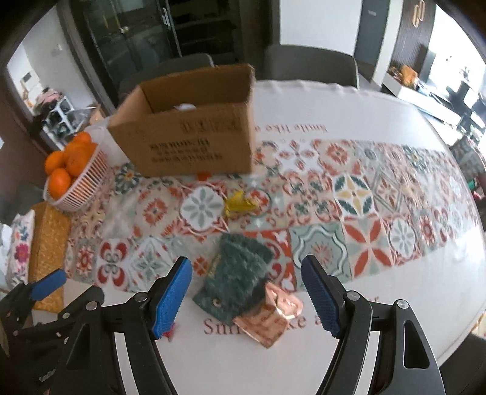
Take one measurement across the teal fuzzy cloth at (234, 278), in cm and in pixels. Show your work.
Actual size ≈ 8.0 cm
Endpoints: (209, 267), (264, 292)
Size in pixels = √((264 - 209)² + (292 - 267)²) = 60 px
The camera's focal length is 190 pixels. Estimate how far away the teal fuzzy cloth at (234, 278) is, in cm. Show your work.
Depth = focal length × actual size / size in pixels = 190 × 8.0 / 60 = 25.3 cm
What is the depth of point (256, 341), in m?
0.22
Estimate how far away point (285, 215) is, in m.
0.30
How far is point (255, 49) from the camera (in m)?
1.11
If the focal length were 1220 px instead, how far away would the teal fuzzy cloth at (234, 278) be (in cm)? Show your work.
Depth = focal length × actual size / size in pixels = 1220 × 8.0 / 60 = 162.7 cm
